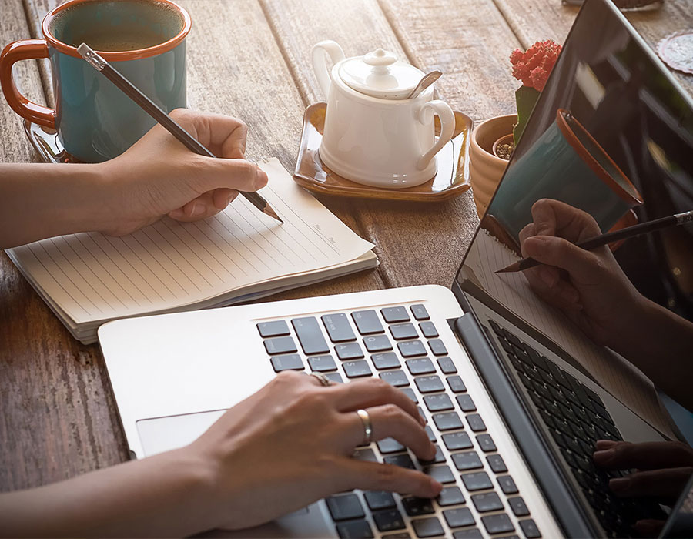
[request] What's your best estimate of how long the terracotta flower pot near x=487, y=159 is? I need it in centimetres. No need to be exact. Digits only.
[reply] 6
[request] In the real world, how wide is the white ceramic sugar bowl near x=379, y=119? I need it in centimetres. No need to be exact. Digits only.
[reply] 11
